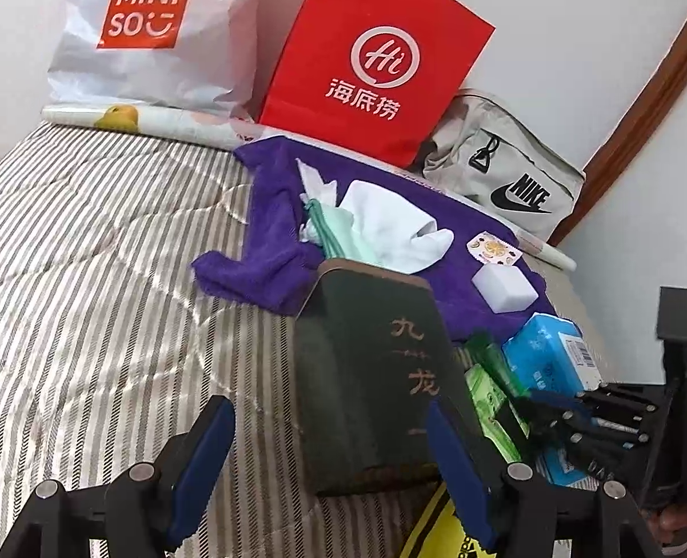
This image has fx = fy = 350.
Q1. What's the depth of the spot at pixel (566,175) in this frame, in mm?
A1. Around 543 mm.

Q2. What's the extra depth of the spot at pixel (331,381) beyond the spot at pixel (195,481), in mm?
A2. The spot at pixel (331,381) is farther by 89 mm.

Q3. Pick the nearer of the box near (371,378) and the red bag near (371,58).
A3. the box

Q4. How much distance separates the camera from the spot at pixel (616,233), in mm?
A4. The depth is 628 mm.

Q5. Q: distance between the red bag near (371,58) and the box near (371,378), in mm?
A5. Looks like 384 mm.

Q6. Work out which of the spot at pixel (228,277) and the spot at pixel (93,171) is closer to the camera.
A6. The spot at pixel (228,277) is the nearer one.

Q7. Could you estimate how far the spot at pixel (71,135) is from the camera, in mm?
A7. 269 mm or so.

